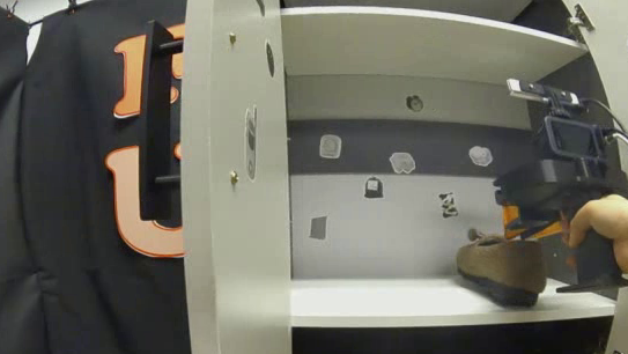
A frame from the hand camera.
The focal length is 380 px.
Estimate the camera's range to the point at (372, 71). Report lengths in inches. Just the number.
28.7
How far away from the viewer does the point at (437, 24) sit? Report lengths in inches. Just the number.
19.8
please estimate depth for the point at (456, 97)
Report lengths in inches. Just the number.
30.3
